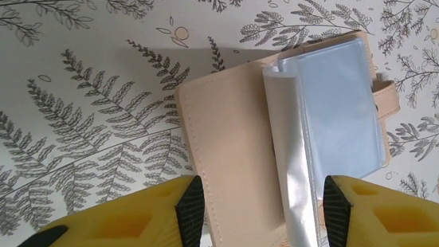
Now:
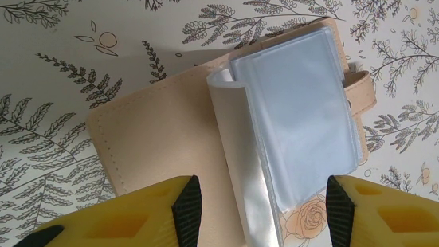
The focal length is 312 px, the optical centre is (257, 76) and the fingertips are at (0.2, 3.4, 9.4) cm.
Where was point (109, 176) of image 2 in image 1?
[188, 143]
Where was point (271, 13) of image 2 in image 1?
[313, 22]
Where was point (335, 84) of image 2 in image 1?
[365, 88]
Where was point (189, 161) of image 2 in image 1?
[244, 140]
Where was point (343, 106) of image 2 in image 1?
[371, 108]
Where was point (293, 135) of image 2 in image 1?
[328, 130]
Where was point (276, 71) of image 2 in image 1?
[316, 72]
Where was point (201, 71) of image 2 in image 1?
[256, 66]
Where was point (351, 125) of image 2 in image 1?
[377, 127]
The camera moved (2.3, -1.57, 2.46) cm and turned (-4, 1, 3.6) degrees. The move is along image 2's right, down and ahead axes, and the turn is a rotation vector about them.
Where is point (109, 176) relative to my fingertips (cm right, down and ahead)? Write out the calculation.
In image 1: (188, 143)
Lens distortion: small
With the camera's turn undone = (188, 143) rotated by (4, -1, -3.6) degrees = (187, 125)
Disparity in x = 187 - 109 = 78 px
Pixels from centre = 187 - 257 = -70 px
Depth = (focal length * move right - pixels from centre * move ahead) / disparity = (312 * 2.3 - (-70) * 2.46) / 78 = (717.6 - (-172.2)) / 78 = 889.8 / 78 = 11.4 cm
Right of the camera = (x - centre x) * depth / focal length = (109 - 257) * 11.4 / 312 = -5.4 cm
Down from the camera = (y - centre y) * depth / focal length = (176 - 76) * 11.4 / 312 = 3.7 cm
Offset = (right, down, depth) - fingertips = (-5.4, 3.7, 11.4) - (0.2, 3.4, 9.4) = (-5.6, 0.3, 2.0) cm
Between the fingers? no
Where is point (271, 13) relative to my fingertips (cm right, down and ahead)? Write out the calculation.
In image 1: (313, 22)
Lens distortion: small
With the camera's turn undone = (313, 22) rotated by (4, -1, -3.6) degrees = (304, -4)
Disparity in x = 304 - 271 = 33 px
Pixels from centre = 304 - 257 = 47 px
Depth = (focal length * move right - pixels from centre * move ahead) / disparity = (312 * 2.3 - 47 * 2.46) / 33 = (717.6 - 115.62) / 33 = 601.98 / 33 = 18.2 cm
Right of the camera = (x - centre x) * depth / focal length = (271 - 257) * 18.2 / 312 = 0.8 cm
Down from the camera = (y - centre y) * depth / focal length = (13 - 76) * 18.2 / 312 = -3.7 cm
Offset = (right, down, depth) - fingertips = (0.8, -3.7, 18.2) - (0.2, 3.4, 9.4) = (0.6, -7.1, 8.8) cm
Between the fingers? no
